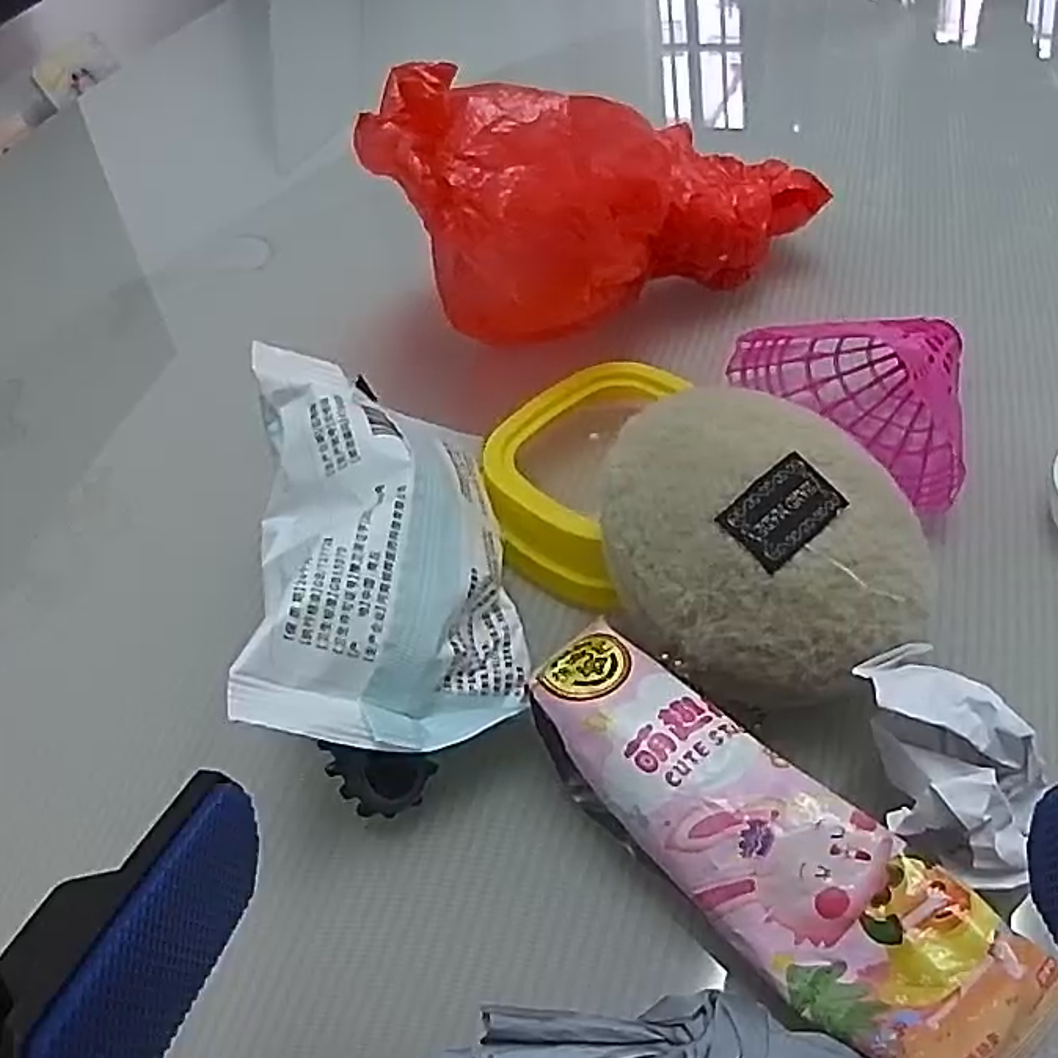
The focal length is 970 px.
If something were placed exactly halfway between the pink shuttlecock and the grey knotted strip, would it appear to the right of the pink shuttlecock?
No
If this photo were flipped upside down, would the grey knotted strip appear above the pink shuttlecock?
Yes
If you kept only the pixel columns with index below width / 2, would the pink snack packet at column 784, row 857 still be visible?
No
To get the pink shuttlecock out of the picture by the shortest sideways route, do I slide it right or left?
Right
If the picture loses rows of pixels from its top, does the pink shuttlecock outlast the pink snack packet at column 784, row 857?
No
Suppose two copies of the pink snack packet at column 784, row 857 slid sideways at the same speed in opposite directions. Which way, right or left, is the one that exits the photo first going?
Right
